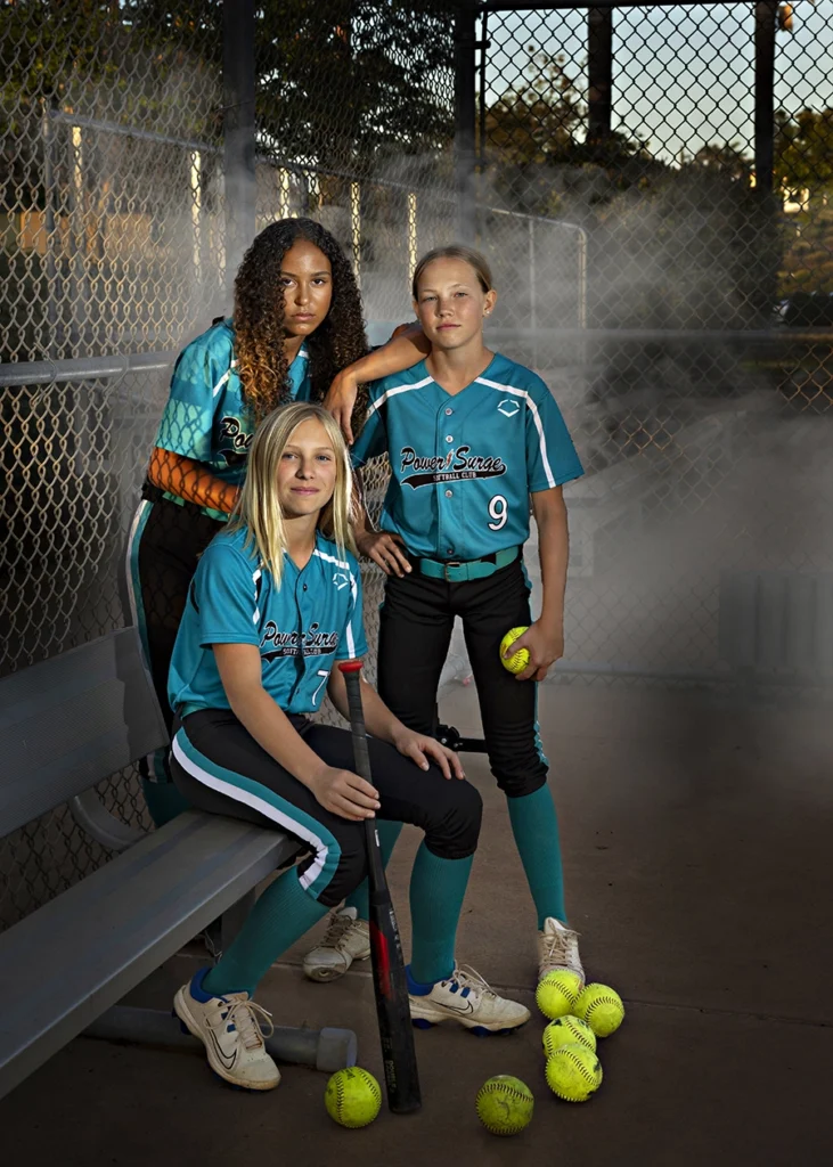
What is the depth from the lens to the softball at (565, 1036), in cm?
300.0
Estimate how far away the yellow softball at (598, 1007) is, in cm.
317.2
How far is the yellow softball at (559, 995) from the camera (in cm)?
324.6
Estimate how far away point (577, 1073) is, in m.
2.879
